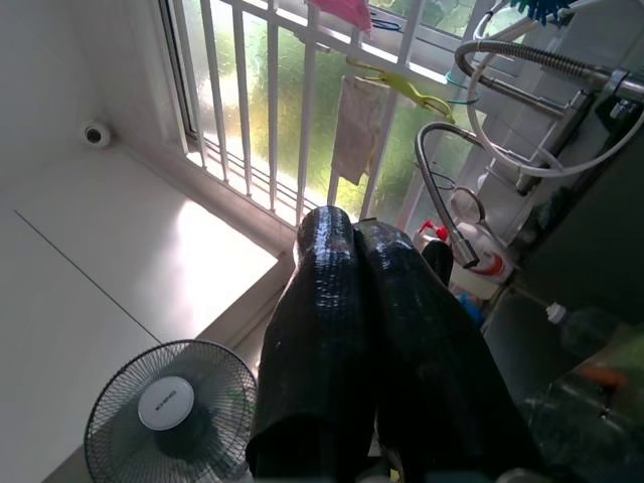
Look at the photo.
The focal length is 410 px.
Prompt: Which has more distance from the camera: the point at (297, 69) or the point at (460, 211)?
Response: point at (297, 69)

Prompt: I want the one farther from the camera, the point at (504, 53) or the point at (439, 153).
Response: point at (439, 153)

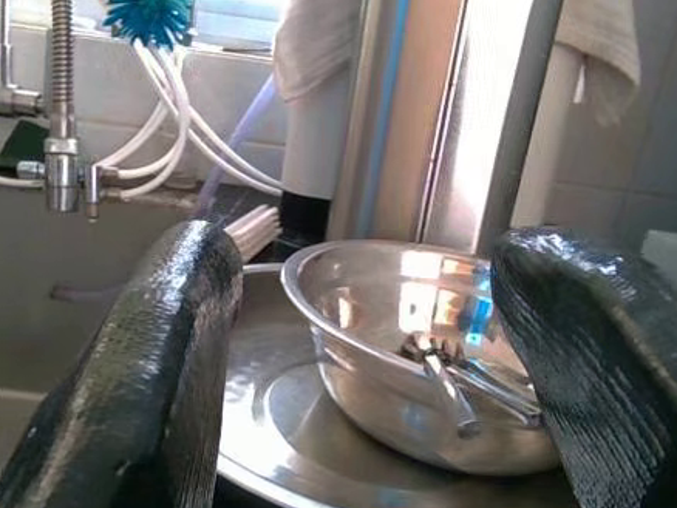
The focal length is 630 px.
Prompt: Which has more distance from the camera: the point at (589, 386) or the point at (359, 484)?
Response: point at (359, 484)

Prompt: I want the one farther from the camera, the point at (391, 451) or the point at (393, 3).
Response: point at (393, 3)

